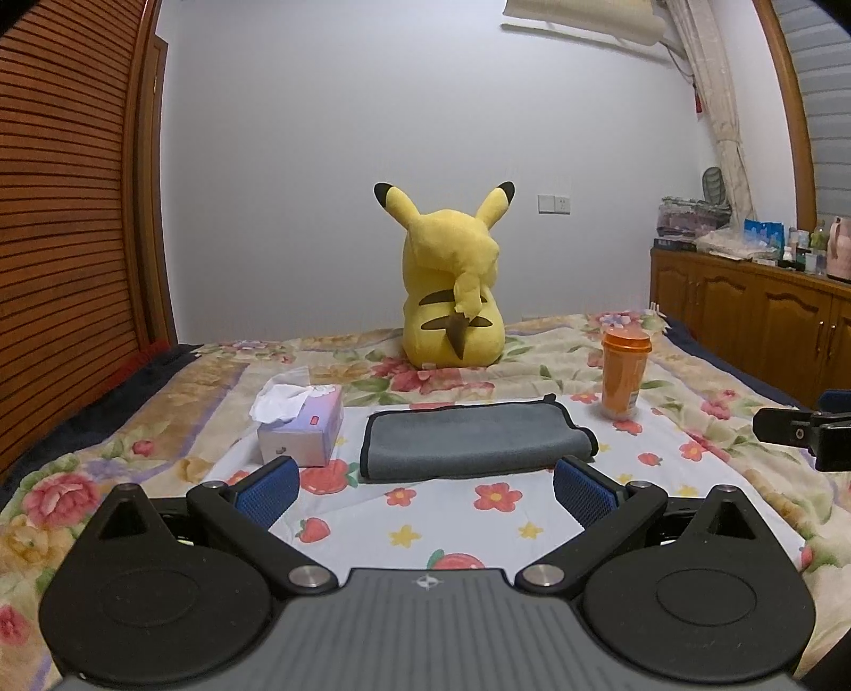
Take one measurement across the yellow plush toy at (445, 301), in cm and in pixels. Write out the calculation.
True span ≈ 34.6 cm
Opposite edges: (444, 209), (446, 366)
Span in pixels = √((446 − 444)² + (366 − 209)²) = 157 px
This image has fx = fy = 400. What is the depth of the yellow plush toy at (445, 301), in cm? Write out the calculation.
Distance from the camera = focal length × true span / span in pixels = 400 × 34.6 / 157 = 88.2 cm
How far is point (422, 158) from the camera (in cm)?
163.1
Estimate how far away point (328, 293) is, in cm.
179.1
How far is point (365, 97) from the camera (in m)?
1.504
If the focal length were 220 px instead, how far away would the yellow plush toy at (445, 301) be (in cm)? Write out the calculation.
Distance from the camera = focal length × true span / span in pixels = 220 × 34.6 / 157 = 48.5 cm
